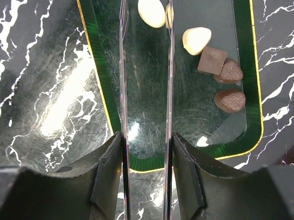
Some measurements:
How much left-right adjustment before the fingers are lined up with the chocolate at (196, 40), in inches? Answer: Right: 2.2 inches.
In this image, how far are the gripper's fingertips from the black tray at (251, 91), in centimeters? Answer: 14.9 centimeters.
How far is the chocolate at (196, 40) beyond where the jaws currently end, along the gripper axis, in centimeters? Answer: 11.1 centimeters.
